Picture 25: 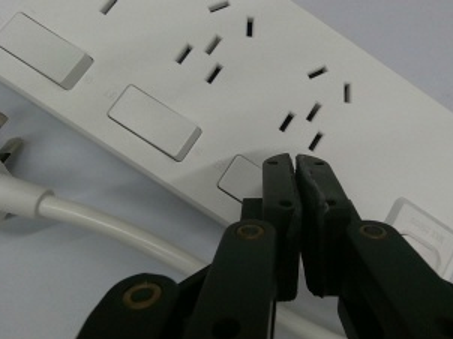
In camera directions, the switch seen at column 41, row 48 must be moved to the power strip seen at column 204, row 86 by 54mm to the right, 11mm down and 8mm forward.
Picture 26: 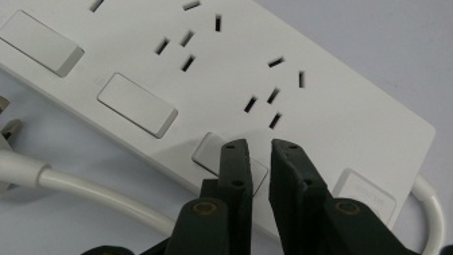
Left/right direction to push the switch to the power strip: right.
